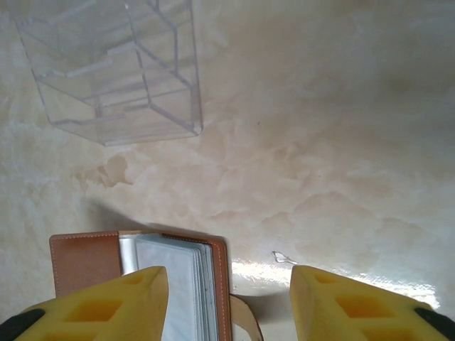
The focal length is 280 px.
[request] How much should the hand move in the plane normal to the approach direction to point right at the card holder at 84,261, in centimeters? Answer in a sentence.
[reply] It's 12.0 cm to the left and 9.5 cm down.
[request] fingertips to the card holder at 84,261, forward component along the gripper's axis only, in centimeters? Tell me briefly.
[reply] Roughly 10.9 cm ahead of the tips.
